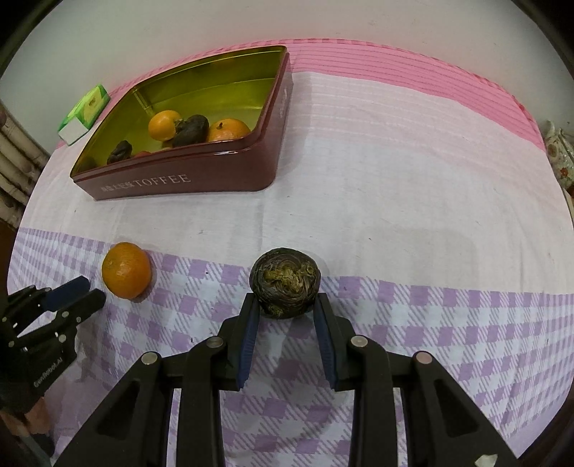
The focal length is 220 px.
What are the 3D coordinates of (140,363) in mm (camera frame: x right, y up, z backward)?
(-54, -44, -60)

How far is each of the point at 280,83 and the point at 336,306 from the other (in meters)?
0.170

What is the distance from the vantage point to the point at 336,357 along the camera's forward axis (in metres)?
0.072

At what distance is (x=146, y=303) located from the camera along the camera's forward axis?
5.49 inches

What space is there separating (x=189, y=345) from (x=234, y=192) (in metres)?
0.115

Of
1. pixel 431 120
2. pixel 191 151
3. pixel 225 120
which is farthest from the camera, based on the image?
pixel 431 120

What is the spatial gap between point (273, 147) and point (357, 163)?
66 mm

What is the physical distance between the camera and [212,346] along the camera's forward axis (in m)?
0.075

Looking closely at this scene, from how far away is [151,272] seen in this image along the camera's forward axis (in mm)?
146

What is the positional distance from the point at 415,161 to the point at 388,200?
5.4 centimetres

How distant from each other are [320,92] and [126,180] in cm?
21.3

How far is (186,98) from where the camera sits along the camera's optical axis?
0.234 meters

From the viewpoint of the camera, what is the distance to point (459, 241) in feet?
0.419

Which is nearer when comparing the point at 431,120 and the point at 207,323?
the point at 207,323

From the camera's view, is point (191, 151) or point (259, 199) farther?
point (259, 199)

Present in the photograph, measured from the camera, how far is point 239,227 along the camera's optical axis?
15.1 centimetres

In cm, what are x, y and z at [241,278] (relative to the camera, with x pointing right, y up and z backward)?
(-2.8, -2.2, -13.8)

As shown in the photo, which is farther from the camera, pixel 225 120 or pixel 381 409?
pixel 225 120

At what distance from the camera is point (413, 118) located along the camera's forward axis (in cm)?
17.5

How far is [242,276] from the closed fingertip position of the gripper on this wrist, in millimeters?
34

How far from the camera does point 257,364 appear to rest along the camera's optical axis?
11.7cm

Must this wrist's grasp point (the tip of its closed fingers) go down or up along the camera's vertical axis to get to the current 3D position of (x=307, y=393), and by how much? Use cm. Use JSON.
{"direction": "down", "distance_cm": 5.0}

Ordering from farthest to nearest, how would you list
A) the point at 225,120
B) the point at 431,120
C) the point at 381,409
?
the point at 431,120, the point at 225,120, the point at 381,409

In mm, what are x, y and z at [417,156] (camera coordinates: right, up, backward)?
(115, 77, -157)

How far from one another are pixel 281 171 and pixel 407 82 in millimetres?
230

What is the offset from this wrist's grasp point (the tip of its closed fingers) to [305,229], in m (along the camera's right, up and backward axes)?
(0.012, 0.046, -0.015)

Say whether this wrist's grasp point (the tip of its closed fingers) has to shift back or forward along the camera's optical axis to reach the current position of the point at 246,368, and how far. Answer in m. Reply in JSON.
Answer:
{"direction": "back", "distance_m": 0.052}
